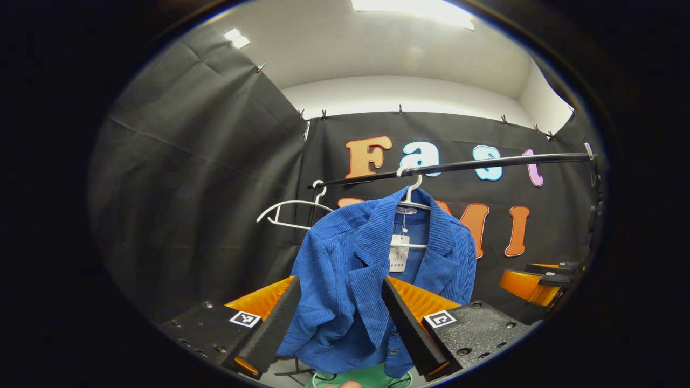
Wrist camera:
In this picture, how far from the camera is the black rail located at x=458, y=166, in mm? 275 mm
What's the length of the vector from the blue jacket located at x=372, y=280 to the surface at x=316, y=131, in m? 1.175 m
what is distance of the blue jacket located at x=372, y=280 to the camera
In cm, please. 27.1 cm
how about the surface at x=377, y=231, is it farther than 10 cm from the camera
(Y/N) Y
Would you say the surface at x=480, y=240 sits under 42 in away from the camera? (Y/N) Y
